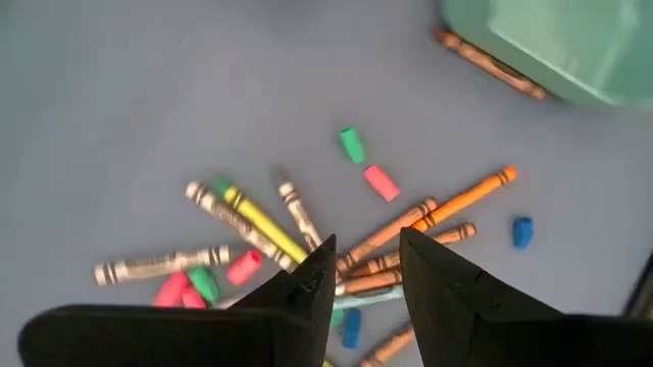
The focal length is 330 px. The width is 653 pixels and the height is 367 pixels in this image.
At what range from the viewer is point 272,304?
60mm

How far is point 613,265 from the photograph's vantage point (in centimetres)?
26.1

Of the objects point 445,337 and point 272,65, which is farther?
point 272,65

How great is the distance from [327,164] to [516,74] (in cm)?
13.9

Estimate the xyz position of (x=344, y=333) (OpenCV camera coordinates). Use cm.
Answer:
(1.0, 10.2, 22.8)

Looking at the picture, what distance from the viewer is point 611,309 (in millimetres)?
266

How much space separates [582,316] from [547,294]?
27.1 cm

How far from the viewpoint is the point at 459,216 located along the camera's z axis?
0.23 metres

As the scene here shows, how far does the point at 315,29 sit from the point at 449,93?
0.321ft

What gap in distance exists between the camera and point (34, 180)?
0.624 feet

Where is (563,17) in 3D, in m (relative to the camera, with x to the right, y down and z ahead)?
(0.162, -0.117, 0.226)

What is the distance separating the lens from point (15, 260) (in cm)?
19.3

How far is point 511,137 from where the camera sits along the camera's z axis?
0.23m

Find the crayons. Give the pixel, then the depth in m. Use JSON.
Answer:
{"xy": [290, 244], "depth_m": 0.211}

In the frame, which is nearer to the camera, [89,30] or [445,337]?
[445,337]

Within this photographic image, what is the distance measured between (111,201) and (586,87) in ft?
0.95

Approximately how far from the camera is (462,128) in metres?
0.23
